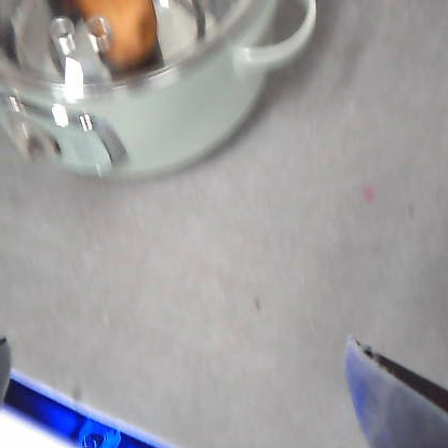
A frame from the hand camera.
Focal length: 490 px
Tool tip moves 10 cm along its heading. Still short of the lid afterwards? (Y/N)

Y

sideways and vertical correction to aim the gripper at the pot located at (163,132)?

1.7 cm left, 3.0 cm up

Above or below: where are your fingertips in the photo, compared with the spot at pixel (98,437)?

above

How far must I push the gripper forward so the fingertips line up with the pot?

24.4 cm

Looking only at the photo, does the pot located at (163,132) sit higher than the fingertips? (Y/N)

Y

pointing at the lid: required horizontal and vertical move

12.4 cm left, 8.8 cm up

